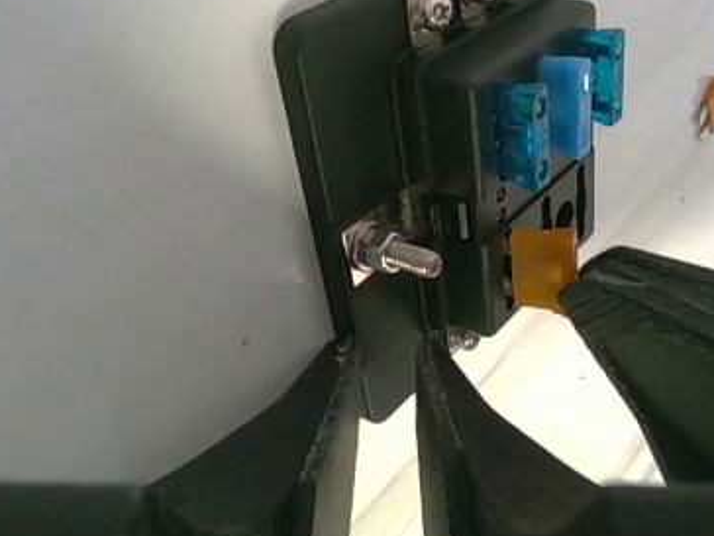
the amber fuse seen at (542, 266) → the fuse box seen at (495, 163) length	0.024 m
lens-to-amber fuse seen at (542, 266) distance	0.141 m
line length the surface at (226, 24) to the surface at (36, 99)	0.029 m
farther from viewpoint the fuse box seen at (495, 163) vs the surface at (142, 148)	the fuse box seen at (495, 163)
the surface at (142, 148)–the surface at (685, 118) distance	0.217 m
nearest to cam (the surface at (46, 181)|the surface at (267, 77))	the surface at (46, 181)
the surface at (685, 118) depth (from camera)	0.260 m
dist the surface at (46, 181) to the surface at (493, 377)	0.134 m
